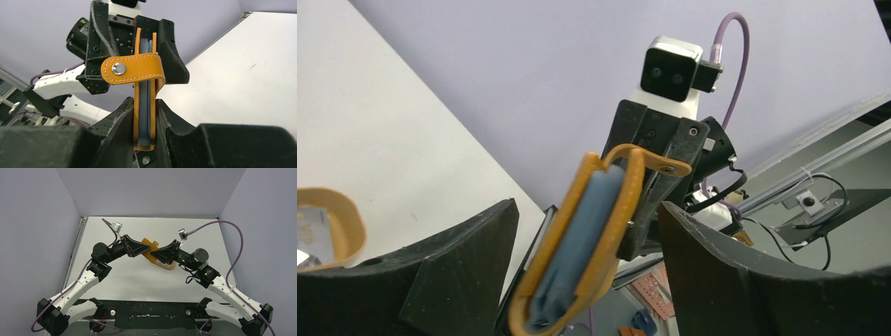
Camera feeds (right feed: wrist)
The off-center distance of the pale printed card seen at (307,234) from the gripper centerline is 345 mm left.
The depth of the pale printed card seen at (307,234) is 361 mm.
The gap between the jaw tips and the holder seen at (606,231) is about 42 mm.
